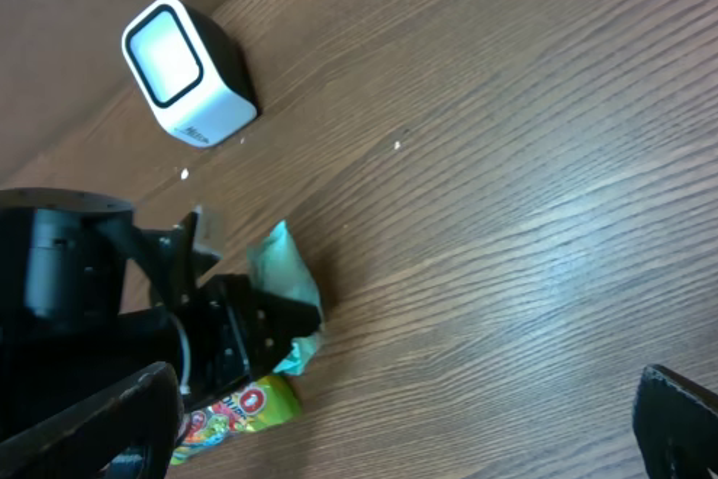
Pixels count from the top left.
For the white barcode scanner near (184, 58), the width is 11 cm.
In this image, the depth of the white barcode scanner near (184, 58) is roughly 45 cm.
